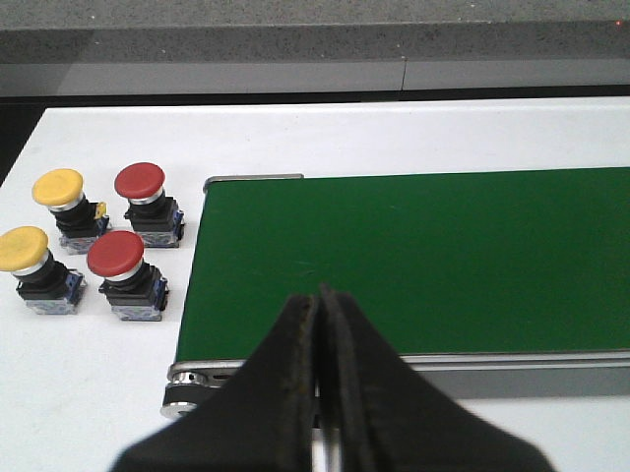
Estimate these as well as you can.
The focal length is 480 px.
The estimated depth of the spot at (615,221) from the camera is 34.5 cm.
The direct distance between the spot at (615,221) and the spot at (242,193) works out to 27.2 cm.
The spot at (20,375) is at a depth of 35.5 cm.
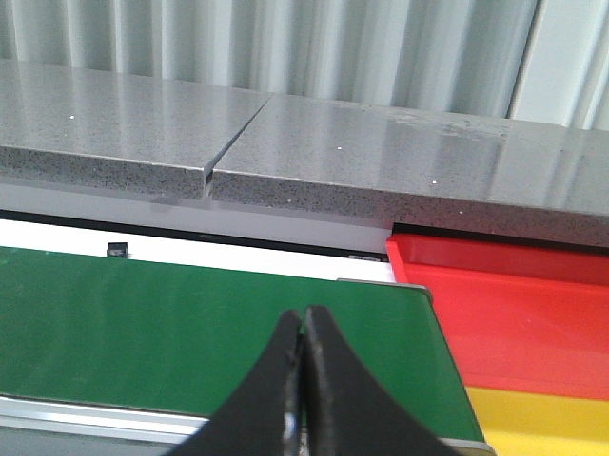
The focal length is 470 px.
The estimated depth of the spot at (497,96) from the camera is 101.9 cm.
The direct distance between the spot at (182,38) and the spot at (604,85) works out to 88.5 cm.
The spot at (389,363) is at a depth of 29.7 cm.
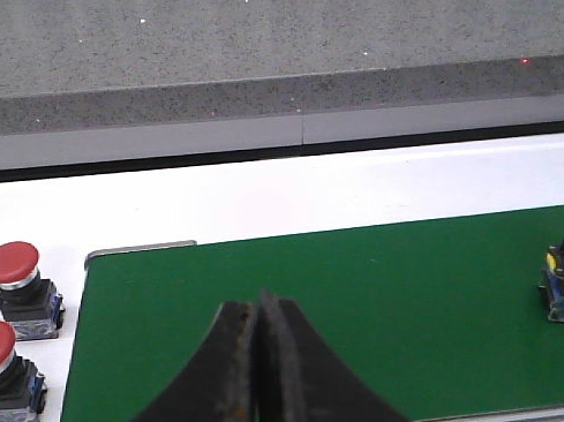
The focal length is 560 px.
The estimated depth of the spot at (213,304) from the camera is 36.4 cm.
The direct distance between the spot at (482,158) and the spot at (69,176) works out to 42.3 cm.
The spot at (69,176) is at a depth of 57.9 cm.
